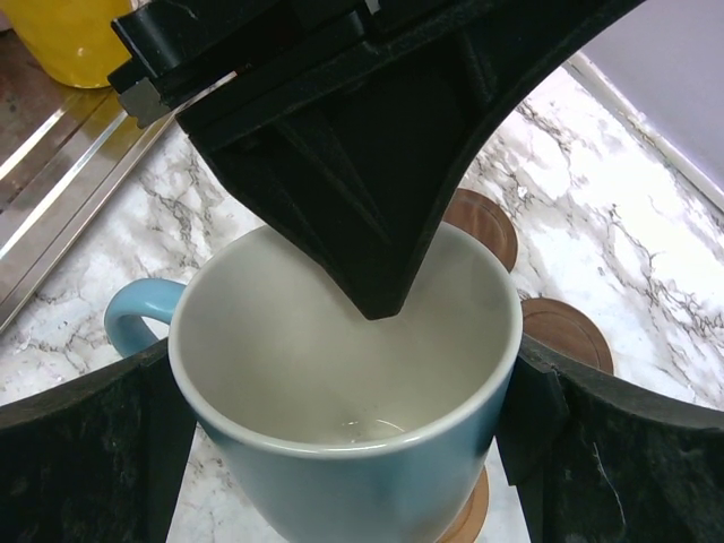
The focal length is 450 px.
Estimate depth: pixel column 146, row 52. (in meters) Digits only.

0.075

In this picture, how far from the camera is pixel column 630, row 260? (in meters) Digits only.

0.362

How far off is pixel column 106, row 18 from whoever took this picture? (in meters) Digits only.

0.325

Estimate the distance between the camera and pixel column 425, row 251. (in meters) Digits only.

0.128

Work out whether pixel column 242, row 180 or pixel column 338, row 31 is the more distant one.

pixel column 242, row 180

What's the depth of pixel column 353, row 306 in this frame? (in meters) Digits only.

0.156

